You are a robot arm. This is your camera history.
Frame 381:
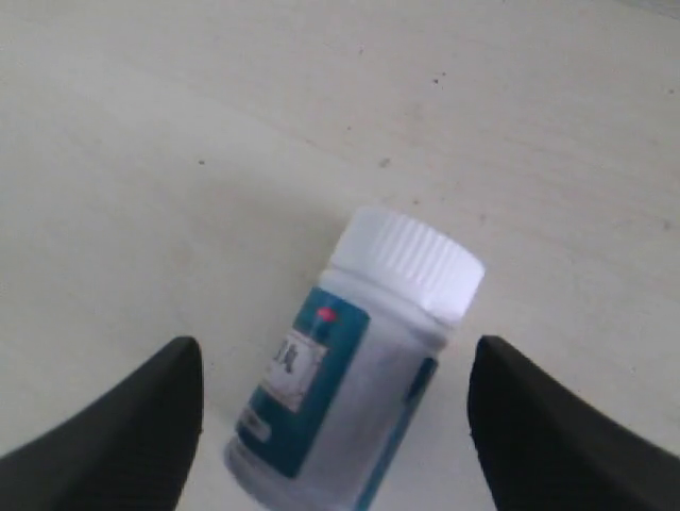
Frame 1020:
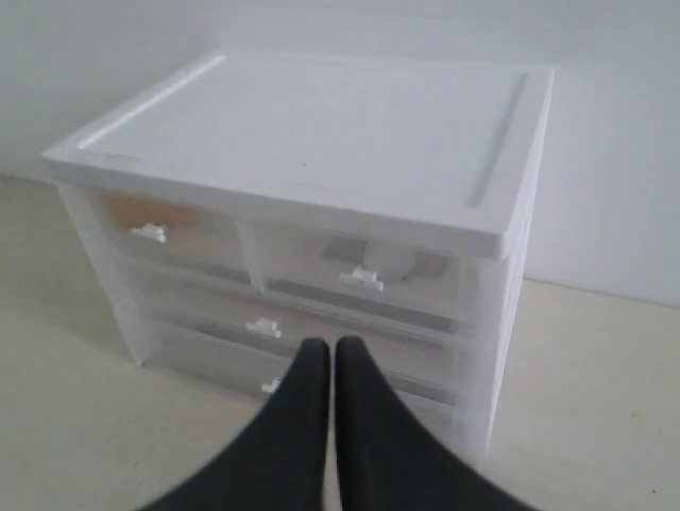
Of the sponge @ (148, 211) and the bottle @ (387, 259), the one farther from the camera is the sponge.
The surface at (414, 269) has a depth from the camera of 352 mm.
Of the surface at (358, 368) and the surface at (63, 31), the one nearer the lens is the surface at (358, 368).
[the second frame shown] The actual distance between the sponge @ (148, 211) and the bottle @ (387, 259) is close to 201 mm.
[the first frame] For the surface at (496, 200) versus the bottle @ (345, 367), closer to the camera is the bottle @ (345, 367).
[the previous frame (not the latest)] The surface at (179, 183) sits 195 mm from the camera.
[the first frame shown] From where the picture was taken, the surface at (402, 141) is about 177 mm away.
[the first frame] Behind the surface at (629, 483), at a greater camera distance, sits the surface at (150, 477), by 30 mm.
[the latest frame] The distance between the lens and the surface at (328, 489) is 423 mm.
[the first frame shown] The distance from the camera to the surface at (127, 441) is 85 mm.
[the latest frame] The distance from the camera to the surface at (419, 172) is 347 mm.
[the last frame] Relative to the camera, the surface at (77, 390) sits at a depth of 544 mm.
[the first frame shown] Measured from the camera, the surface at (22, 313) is 191 mm away.
